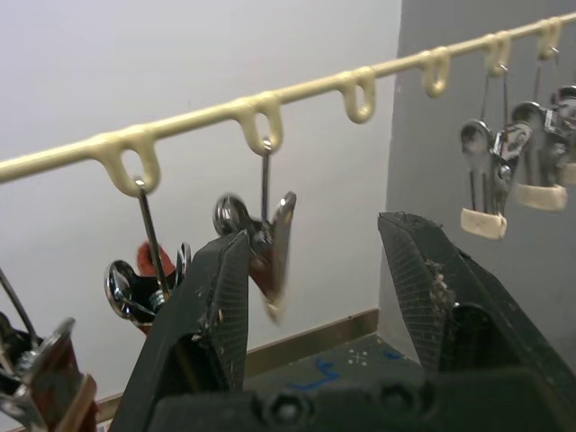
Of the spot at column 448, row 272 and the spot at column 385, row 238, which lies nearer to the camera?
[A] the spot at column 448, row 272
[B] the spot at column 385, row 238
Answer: A
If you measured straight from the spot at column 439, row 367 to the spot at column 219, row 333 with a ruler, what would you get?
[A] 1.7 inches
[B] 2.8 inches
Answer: A
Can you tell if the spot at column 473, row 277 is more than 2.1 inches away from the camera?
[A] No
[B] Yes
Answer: B
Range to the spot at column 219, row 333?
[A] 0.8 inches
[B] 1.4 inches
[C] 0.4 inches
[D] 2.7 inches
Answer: D
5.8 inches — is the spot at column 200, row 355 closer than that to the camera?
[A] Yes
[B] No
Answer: A
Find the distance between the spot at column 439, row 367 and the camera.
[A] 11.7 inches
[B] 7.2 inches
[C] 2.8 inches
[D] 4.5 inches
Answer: C
